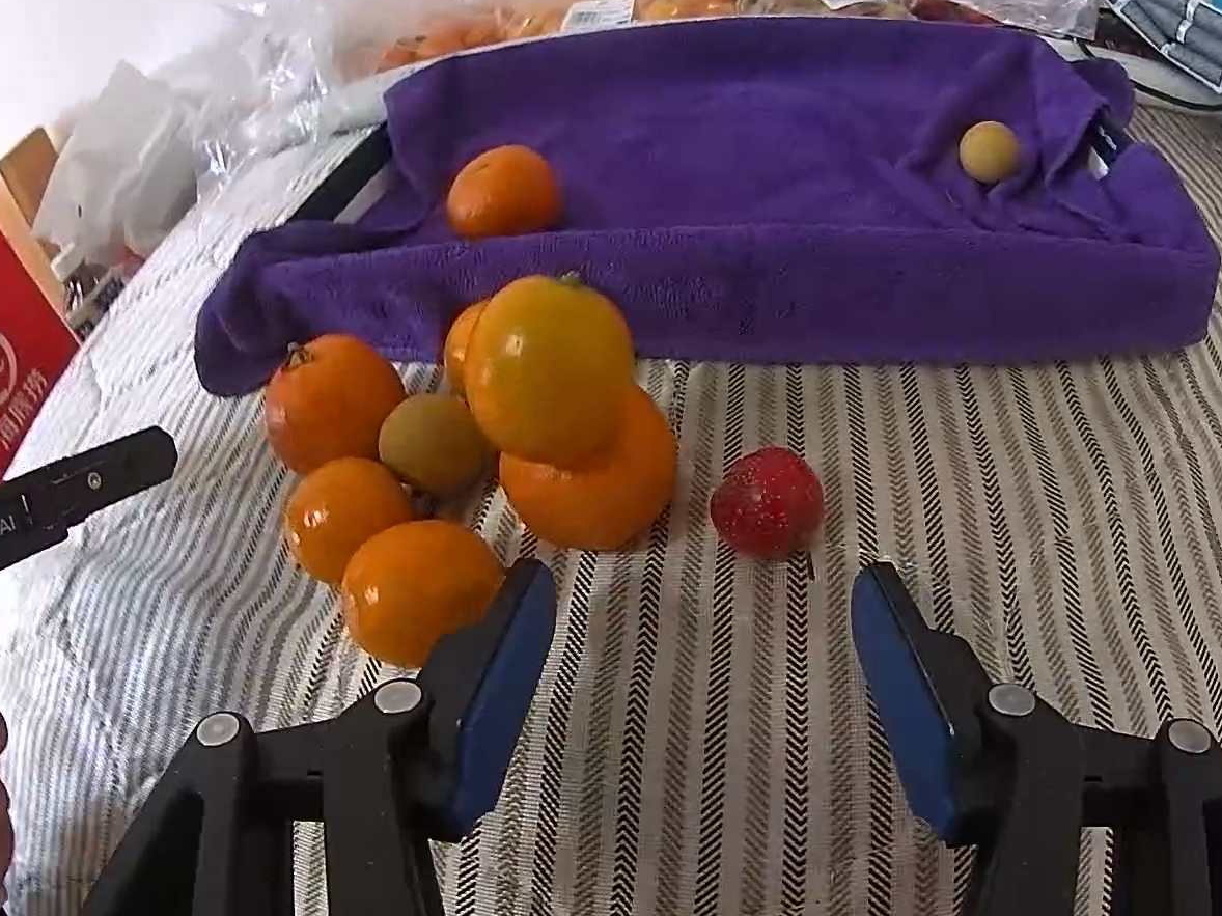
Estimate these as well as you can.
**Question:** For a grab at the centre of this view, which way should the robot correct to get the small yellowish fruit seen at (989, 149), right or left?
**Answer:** Right.

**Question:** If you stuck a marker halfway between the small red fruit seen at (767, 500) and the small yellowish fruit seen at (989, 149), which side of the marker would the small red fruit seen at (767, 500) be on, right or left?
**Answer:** Left.

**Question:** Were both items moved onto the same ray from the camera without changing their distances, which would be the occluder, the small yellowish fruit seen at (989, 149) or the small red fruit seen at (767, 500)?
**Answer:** The small red fruit.

